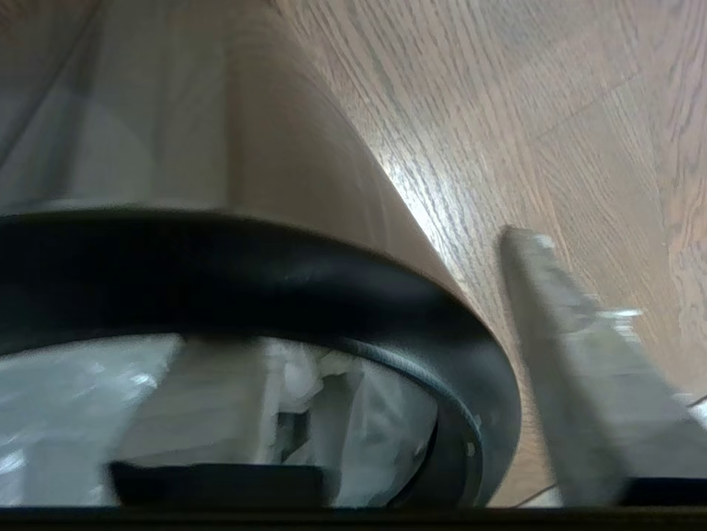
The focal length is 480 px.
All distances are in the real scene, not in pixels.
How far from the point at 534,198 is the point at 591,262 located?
14.4cm

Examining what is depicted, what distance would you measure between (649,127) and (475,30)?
0.23 m

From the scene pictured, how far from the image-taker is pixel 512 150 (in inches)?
18.74

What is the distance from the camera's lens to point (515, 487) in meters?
0.85

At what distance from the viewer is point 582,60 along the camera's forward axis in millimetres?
439

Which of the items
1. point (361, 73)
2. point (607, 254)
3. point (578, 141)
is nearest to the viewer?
point (361, 73)

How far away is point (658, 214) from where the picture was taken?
57.1 centimetres

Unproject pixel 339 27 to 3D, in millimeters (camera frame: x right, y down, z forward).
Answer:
(-11, -188, 376)

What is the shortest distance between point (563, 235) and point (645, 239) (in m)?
0.13

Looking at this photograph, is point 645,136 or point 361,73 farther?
point 645,136

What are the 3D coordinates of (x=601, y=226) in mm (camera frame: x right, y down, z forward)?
(294, -47, 559)

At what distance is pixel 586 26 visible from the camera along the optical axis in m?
0.42

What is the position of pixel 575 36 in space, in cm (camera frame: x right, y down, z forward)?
(20.1, -20.7, 42.6)

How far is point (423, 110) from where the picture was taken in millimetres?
441

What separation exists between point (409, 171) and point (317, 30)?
156mm

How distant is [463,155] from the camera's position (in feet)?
1.54

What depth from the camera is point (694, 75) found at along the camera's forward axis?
0.47 metres

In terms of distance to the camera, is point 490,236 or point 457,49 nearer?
point 457,49

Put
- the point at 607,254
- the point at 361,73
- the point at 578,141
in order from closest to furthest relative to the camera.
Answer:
the point at 361,73 < the point at 578,141 < the point at 607,254

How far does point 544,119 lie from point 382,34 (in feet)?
0.60

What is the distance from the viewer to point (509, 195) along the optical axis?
0.50 metres

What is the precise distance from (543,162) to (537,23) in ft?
0.44
